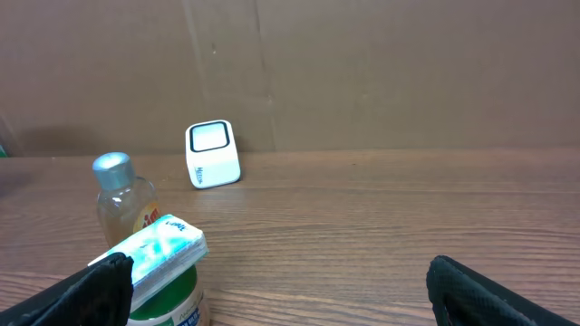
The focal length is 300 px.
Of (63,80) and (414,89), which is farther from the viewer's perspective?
(63,80)

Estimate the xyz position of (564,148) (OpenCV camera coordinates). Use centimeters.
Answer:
(50.1, -2.4, 52.6)

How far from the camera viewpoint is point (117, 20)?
608 millimetres

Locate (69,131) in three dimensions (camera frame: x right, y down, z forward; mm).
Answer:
(-580, -79, 774)

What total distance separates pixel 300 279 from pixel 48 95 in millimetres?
800

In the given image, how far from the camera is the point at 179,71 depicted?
0.628 metres

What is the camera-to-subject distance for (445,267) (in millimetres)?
85

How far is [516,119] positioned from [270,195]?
0.466 metres

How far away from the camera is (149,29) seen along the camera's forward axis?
23.69 inches

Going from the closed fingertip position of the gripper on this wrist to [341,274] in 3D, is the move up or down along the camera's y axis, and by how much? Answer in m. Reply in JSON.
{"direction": "down", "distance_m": 0.090}

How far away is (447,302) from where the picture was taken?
84 millimetres

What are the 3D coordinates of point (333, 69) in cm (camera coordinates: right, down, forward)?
(8.9, -17.6, 55.9)

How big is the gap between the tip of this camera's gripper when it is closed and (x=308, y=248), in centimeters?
28.2

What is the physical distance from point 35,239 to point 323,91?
0.540 metres

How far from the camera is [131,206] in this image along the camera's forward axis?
270 millimetres

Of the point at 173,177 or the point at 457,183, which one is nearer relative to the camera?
the point at 457,183

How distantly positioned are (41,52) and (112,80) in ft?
0.615

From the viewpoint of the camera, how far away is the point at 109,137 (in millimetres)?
751

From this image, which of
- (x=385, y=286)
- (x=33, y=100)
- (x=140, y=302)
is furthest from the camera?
(x=33, y=100)

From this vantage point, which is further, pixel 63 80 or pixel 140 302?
pixel 63 80

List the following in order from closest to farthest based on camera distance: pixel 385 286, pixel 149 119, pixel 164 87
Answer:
pixel 385 286 → pixel 164 87 → pixel 149 119

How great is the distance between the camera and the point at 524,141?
543 mm

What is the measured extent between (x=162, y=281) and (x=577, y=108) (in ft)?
2.236

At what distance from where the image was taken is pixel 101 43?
63.9 centimetres

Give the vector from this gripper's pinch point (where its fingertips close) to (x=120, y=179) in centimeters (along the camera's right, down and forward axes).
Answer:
(-14.8, -1.8, 16.6)

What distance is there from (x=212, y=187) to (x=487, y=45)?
53.3 cm

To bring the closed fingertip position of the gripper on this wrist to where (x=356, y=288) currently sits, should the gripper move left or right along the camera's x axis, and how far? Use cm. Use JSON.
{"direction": "right", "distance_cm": 7.3}
